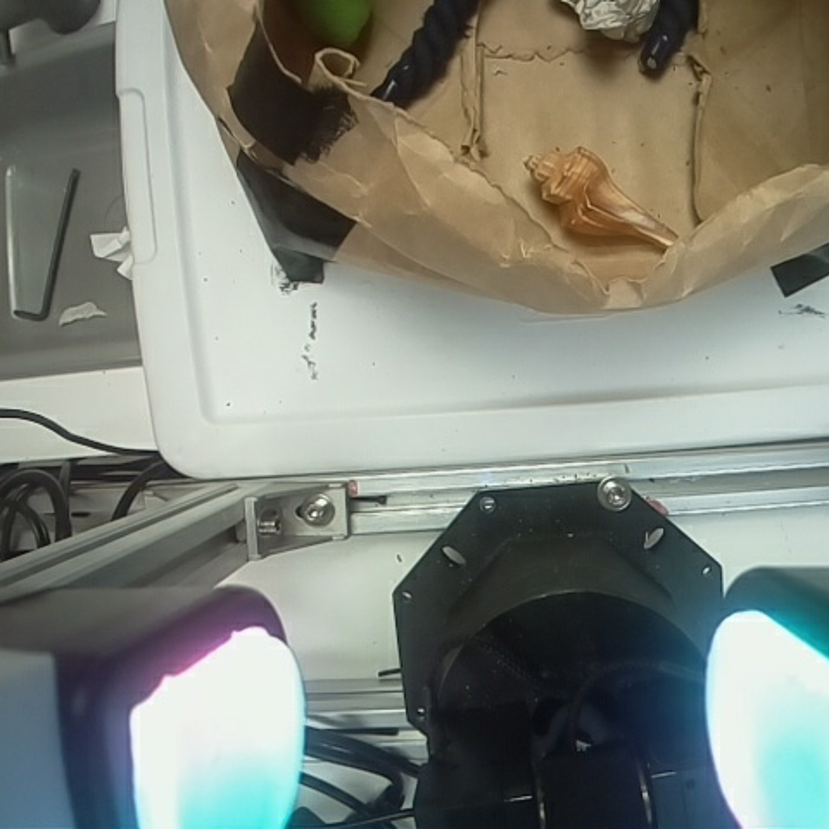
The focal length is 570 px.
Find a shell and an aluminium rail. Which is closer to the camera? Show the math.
Shell: at (596, 196), depth: about 24.9 cm
Aluminium rail: at (418, 517), depth: about 28.9 cm
Comparison: 24.9 < 28.9
Closer to the camera: shell
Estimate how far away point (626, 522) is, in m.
0.27
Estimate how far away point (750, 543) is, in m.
0.28
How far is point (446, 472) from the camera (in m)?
0.29
